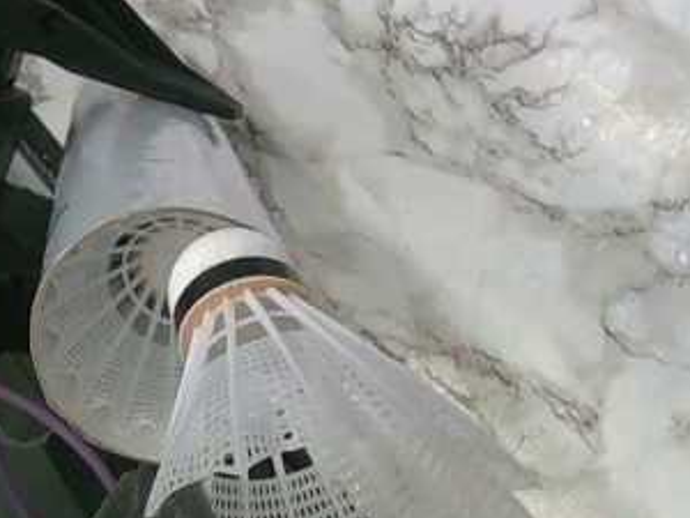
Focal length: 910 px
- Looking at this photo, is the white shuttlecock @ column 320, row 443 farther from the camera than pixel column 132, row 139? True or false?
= false
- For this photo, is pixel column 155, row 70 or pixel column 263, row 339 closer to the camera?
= pixel column 263, row 339
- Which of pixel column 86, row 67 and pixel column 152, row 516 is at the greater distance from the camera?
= pixel column 86, row 67
